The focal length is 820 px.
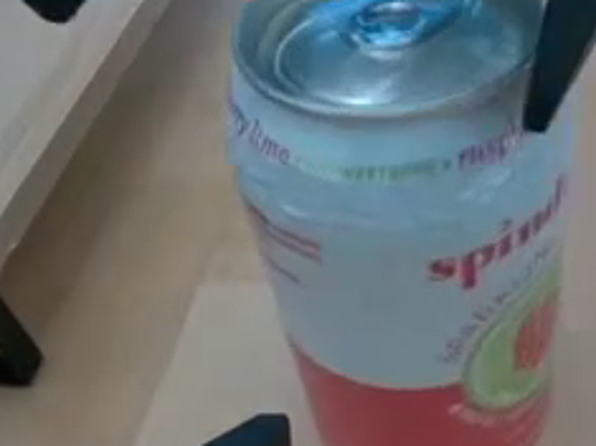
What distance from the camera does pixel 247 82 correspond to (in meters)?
0.14

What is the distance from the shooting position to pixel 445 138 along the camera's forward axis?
0.419 ft

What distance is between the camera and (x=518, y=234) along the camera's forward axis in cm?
13.9

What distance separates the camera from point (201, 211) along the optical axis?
0.995 feet

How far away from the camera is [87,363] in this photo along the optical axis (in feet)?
0.86

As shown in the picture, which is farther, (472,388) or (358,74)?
(472,388)

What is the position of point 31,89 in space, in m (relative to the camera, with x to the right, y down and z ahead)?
(-0.084, -0.042, 0.291)

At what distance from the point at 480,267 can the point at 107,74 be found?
19.5 centimetres

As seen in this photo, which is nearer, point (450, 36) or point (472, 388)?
point (450, 36)

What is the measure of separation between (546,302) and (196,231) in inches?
6.22

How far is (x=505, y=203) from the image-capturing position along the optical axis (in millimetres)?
134

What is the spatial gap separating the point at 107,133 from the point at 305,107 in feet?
0.75

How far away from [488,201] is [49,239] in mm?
210

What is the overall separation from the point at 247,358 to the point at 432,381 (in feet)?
0.33

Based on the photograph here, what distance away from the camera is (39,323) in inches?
10.97

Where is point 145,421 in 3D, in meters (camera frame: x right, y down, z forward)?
(-0.043, 0.057, 0.242)

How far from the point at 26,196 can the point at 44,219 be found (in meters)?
0.06

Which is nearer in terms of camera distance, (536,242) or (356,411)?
(536,242)

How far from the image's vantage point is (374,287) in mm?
143

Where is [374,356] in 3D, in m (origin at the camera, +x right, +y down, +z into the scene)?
(0.015, 0.026, 0.158)

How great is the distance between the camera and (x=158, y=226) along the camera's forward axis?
0.30 metres

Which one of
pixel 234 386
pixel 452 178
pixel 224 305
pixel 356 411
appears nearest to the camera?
pixel 452 178

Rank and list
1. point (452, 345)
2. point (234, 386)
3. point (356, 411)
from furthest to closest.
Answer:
point (234, 386), point (356, 411), point (452, 345)
